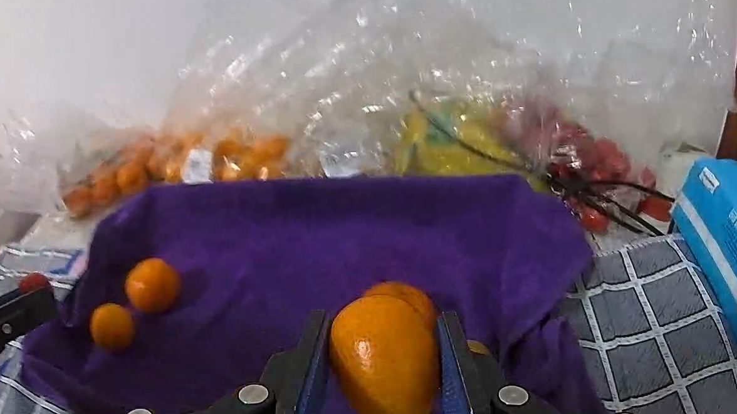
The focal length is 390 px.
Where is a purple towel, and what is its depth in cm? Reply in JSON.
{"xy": [262, 253], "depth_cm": 28.0}
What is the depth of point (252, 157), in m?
0.35
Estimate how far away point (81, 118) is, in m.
0.32
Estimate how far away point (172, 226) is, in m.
0.31
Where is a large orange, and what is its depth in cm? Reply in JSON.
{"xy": [384, 356], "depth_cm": 9.6}
